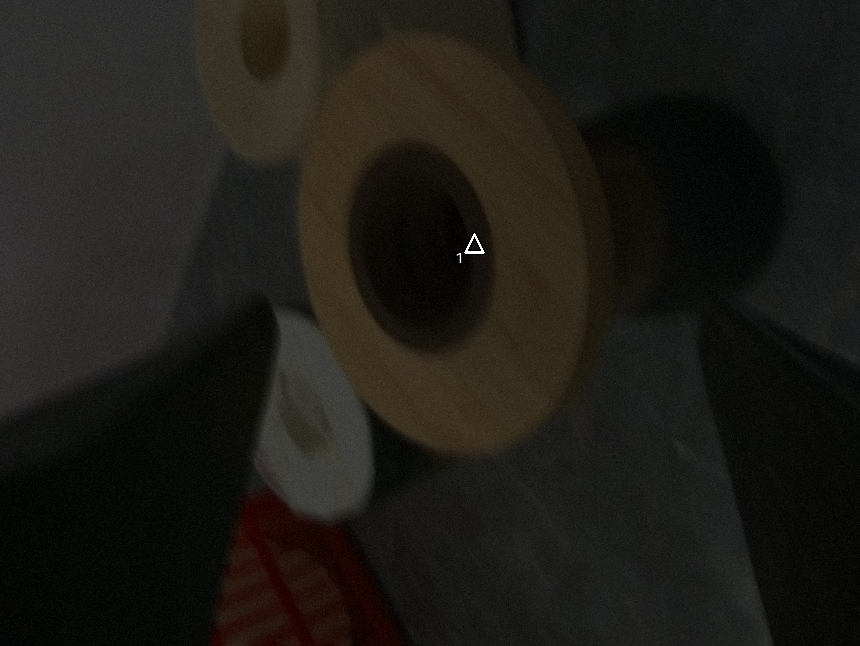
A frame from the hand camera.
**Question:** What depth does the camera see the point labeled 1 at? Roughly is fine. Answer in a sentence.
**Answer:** The depth at the point labeled 1 is 20 centimeters.

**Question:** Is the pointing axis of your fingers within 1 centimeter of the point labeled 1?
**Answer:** no

